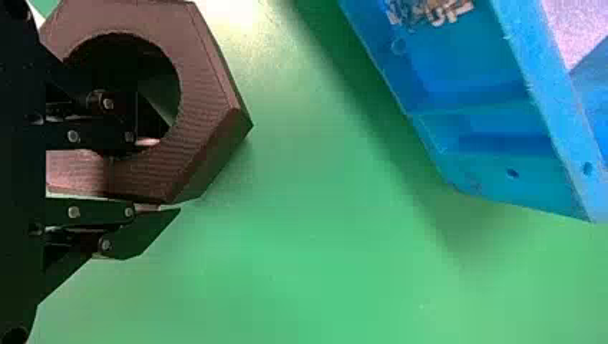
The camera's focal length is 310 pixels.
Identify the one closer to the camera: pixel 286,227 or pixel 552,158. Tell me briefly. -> Should be pixel 552,158.
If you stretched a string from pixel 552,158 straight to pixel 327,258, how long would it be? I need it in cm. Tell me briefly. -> It's about 14.6 centimetres.
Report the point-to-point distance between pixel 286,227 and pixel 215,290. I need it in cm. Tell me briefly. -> Just about 6.2 centimetres.
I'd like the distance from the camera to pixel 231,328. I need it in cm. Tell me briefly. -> Pixel 231,328 sits about 21.1 centimetres away.
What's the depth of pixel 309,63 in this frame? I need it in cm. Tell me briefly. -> It's 20.6 centimetres away.
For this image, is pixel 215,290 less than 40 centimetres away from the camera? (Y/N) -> Y
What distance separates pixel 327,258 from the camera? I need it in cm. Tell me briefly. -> I'd estimate 22.4 centimetres.
